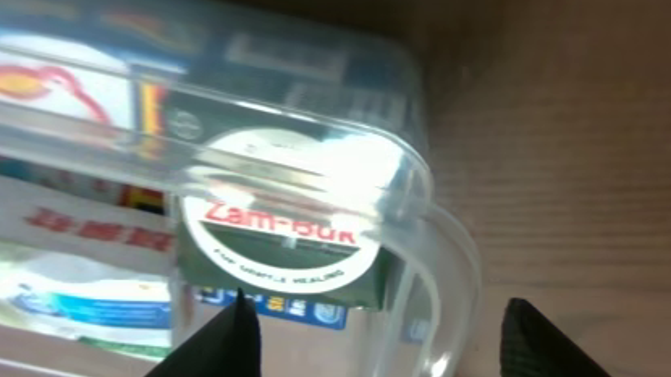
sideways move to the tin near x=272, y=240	left: 0.031 m
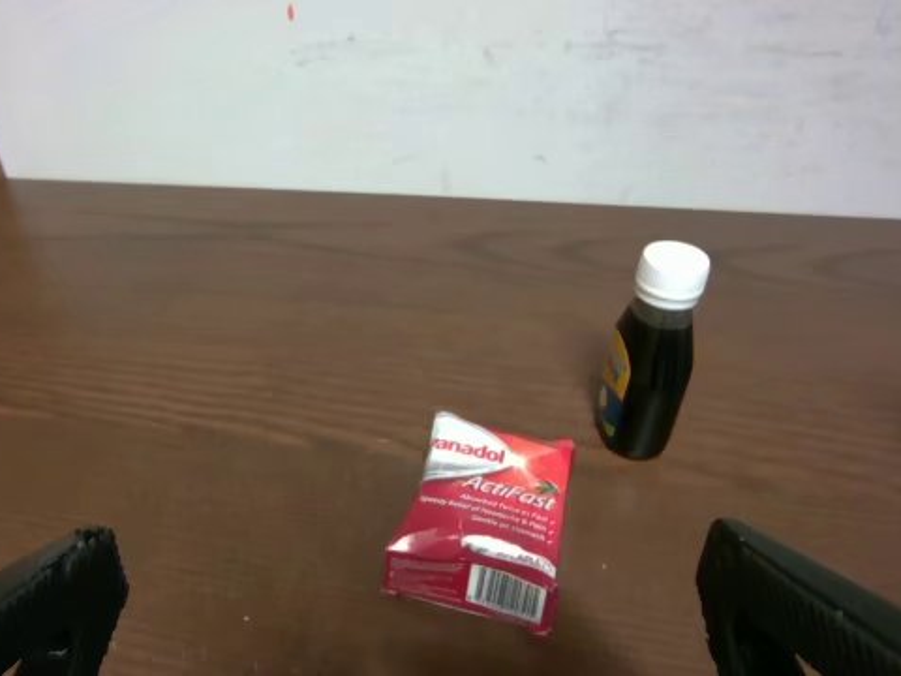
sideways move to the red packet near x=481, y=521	right: 0.035 m
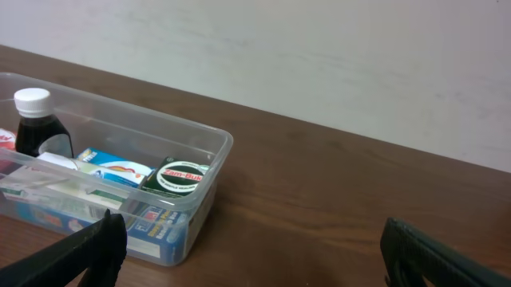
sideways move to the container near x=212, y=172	left: 0.041 m
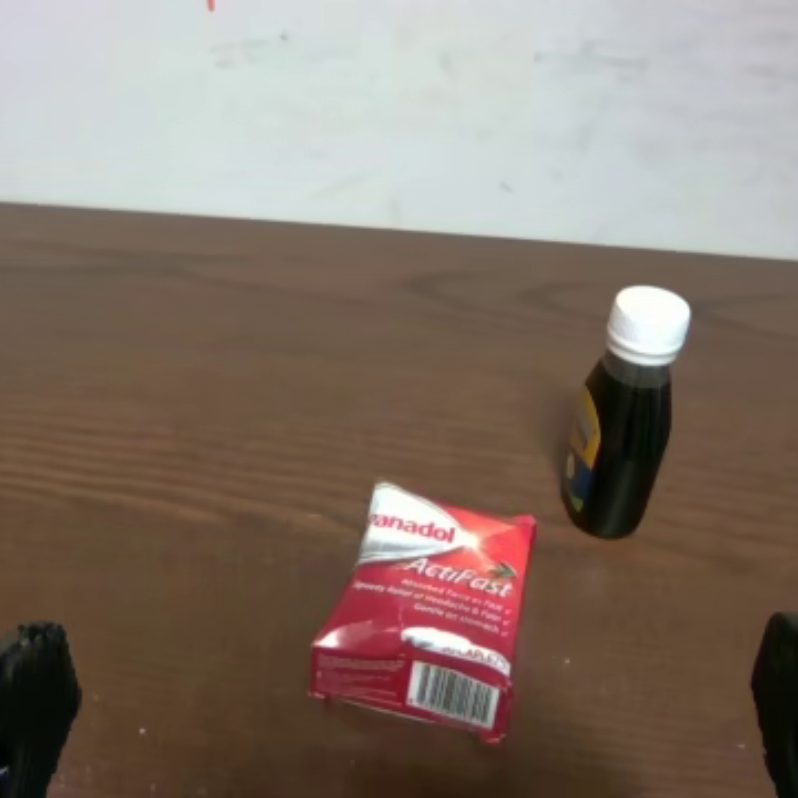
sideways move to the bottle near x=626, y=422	right: 0.092 m
